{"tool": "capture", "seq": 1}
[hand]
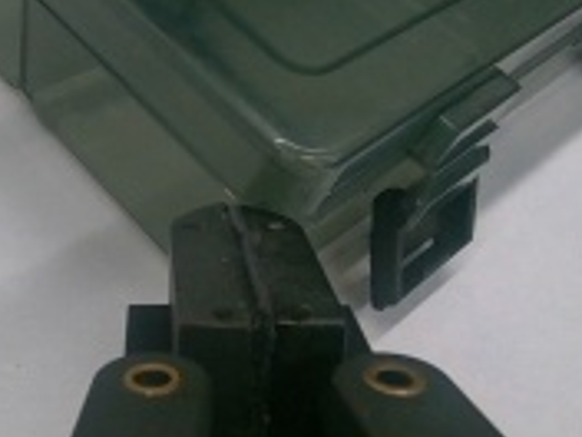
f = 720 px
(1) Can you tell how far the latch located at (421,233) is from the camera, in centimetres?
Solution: 14.0 cm
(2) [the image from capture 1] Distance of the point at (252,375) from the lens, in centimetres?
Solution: 7.5 cm
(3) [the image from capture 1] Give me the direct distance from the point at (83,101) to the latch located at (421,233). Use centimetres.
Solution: 6.7 cm
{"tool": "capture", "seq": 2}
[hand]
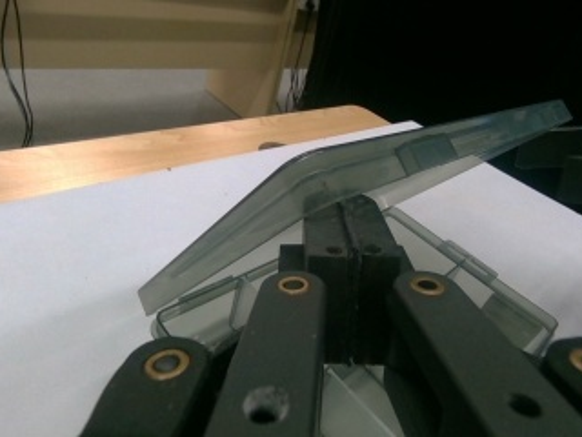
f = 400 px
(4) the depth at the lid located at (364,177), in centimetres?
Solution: 9.7 cm
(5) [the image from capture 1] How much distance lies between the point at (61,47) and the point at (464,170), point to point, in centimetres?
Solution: 7.5 cm
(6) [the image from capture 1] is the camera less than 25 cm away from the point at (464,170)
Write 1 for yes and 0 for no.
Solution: 1
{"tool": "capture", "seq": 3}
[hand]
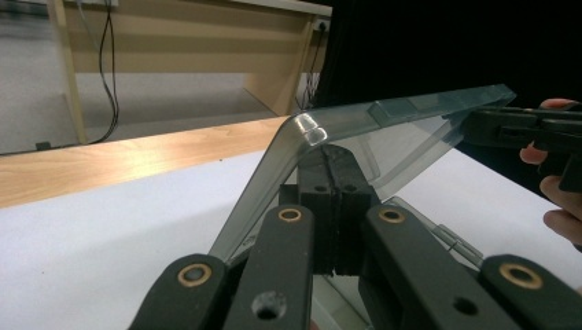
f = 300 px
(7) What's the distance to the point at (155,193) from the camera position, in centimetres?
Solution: 27.4 cm
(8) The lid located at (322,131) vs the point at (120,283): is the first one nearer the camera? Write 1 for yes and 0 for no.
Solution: 1
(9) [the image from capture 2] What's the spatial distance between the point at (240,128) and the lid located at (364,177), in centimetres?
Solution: 41.1 cm
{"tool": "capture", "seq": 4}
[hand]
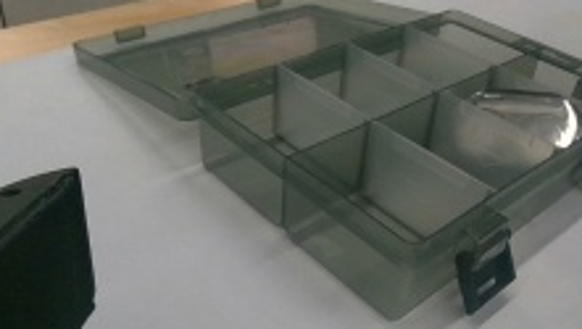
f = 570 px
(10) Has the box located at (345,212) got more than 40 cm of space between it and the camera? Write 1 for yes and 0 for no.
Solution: 0
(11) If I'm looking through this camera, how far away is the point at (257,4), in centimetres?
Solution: 44.1 cm
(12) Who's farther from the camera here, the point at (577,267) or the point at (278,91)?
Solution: The point at (278,91)
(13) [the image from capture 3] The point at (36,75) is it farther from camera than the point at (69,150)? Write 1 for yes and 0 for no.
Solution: 1
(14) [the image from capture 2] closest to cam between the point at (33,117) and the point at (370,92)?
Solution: The point at (370,92)
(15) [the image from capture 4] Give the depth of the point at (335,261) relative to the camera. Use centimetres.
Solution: 22.3 cm
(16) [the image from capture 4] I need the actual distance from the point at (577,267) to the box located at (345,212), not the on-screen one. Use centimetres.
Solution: 11.3 cm
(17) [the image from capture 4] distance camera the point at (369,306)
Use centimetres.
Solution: 21.5 cm
